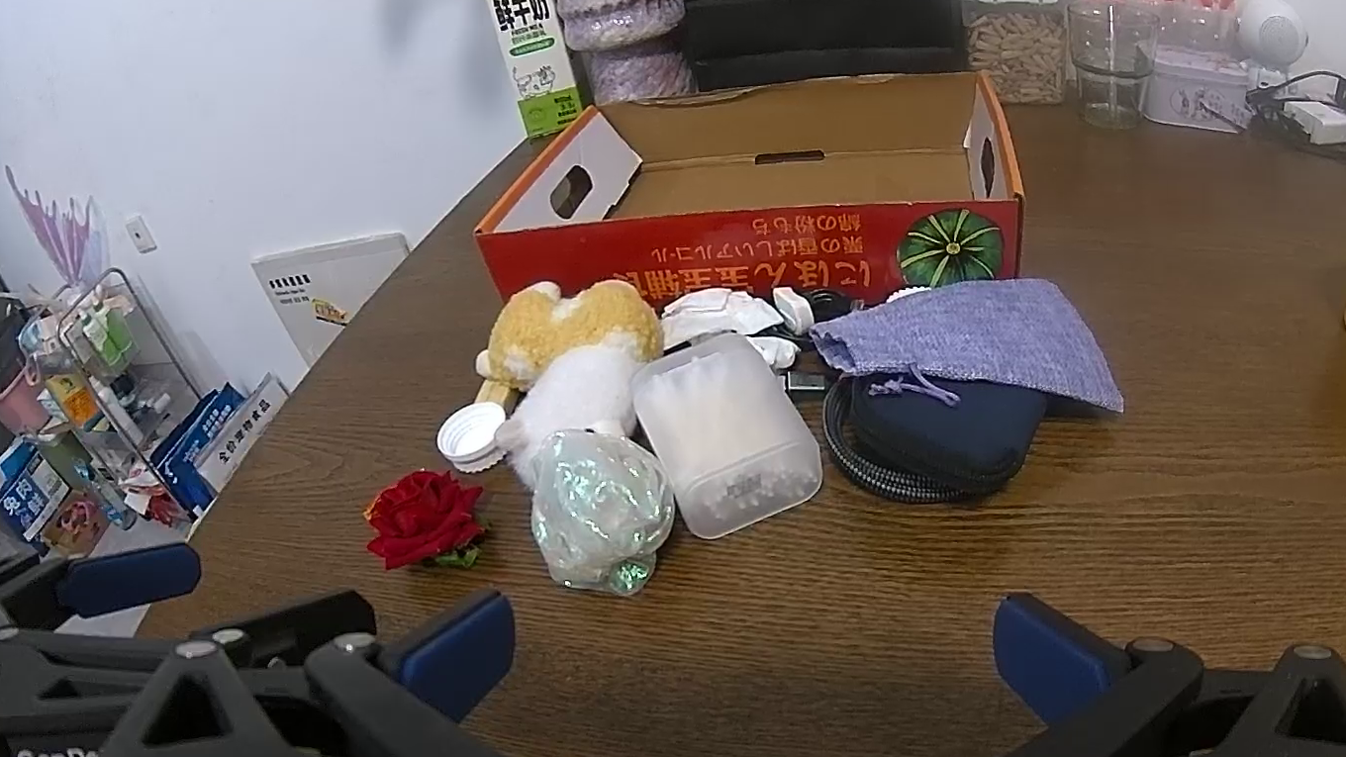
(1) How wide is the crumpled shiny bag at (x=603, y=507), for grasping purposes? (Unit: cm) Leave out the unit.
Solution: 5.8
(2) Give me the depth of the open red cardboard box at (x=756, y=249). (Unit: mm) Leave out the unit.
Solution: 408
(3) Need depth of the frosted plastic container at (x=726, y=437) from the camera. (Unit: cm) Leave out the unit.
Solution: 31.4
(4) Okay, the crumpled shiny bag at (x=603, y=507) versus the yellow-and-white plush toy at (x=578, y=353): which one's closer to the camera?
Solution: crumpled shiny bag
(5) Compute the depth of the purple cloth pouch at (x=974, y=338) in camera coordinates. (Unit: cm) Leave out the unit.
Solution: 31.6
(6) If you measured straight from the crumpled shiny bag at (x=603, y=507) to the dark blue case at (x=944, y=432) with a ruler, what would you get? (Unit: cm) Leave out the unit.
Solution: 13.5
